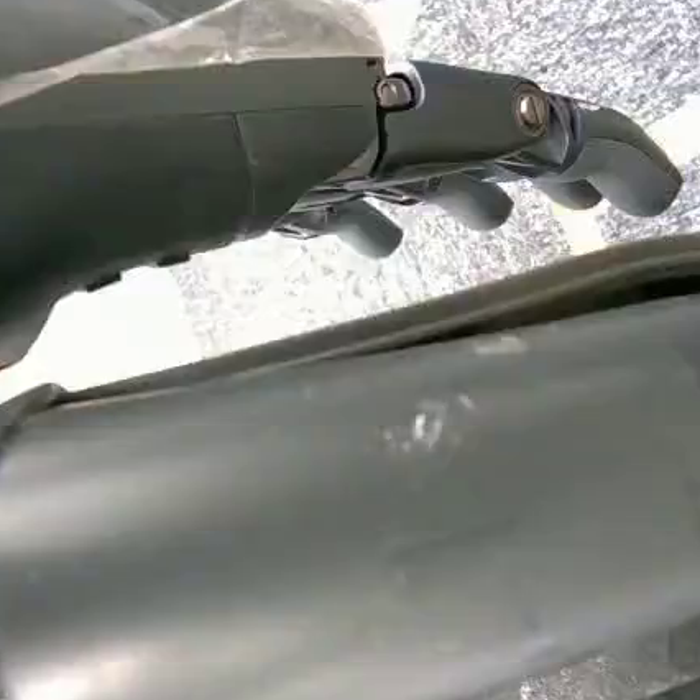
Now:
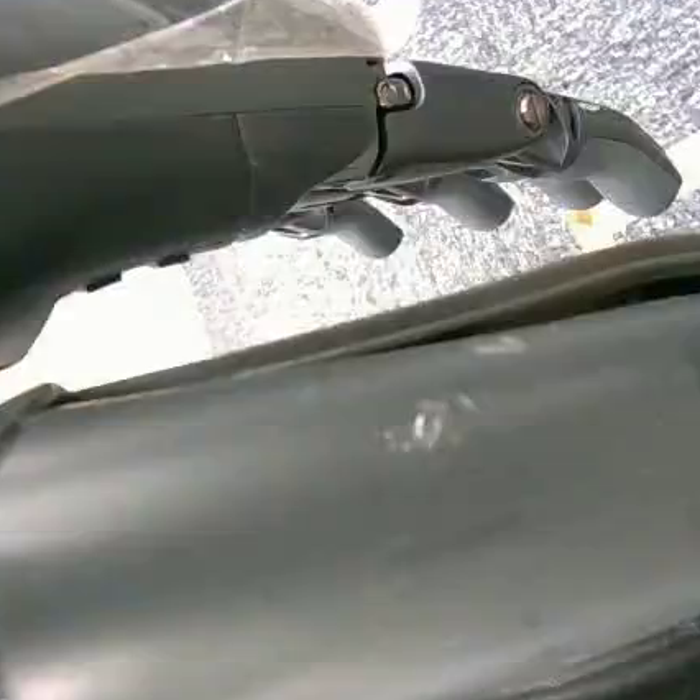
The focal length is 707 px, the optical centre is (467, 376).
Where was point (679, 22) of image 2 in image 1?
[654, 1]
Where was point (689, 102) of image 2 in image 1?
[666, 81]
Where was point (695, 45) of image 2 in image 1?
[671, 23]
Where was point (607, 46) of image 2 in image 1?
[583, 29]
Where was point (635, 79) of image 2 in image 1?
[612, 60]
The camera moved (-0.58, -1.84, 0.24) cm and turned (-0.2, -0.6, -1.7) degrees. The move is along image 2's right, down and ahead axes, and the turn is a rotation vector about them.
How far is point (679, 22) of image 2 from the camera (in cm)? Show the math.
Match in image 1: (654, 1)
Lens distortion: small
Corrected for the turn = (654, 1) rotated by (0.2, 0.6, 1.7) degrees = (673, 3)
Shift in y = 3 - 22 = -19 px
Pixels from centre = 3 - 376 = -373 px
Depth = (focal length * move down - pixels from centre * move ahead) / shift = (707 * (-1.84) - (-373) * 0.24) / (-19) = (-1300.88 - (-89.52)) / (-19) = -1211.36 / (-19) = 63.8 cm
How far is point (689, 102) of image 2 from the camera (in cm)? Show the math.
Match in image 1: (666, 81)
Lens distortion: small
Corrected for the turn = (666, 81) rotated by (0.2, 0.6, 1.7) degrees = (683, 83)
Shift in y = 83 - 102 = -19 px
Pixels from centre = 83 - 376 = -293 px
Depth = (focal length * move down - pixels from centre * move ahead) / shift = (707 * (-1.84) - (-293) * 0.24) / (-19) = (-1300.88 - (-70.32)) / (-19) = -1230.56 / (-19) = 64.8 cm
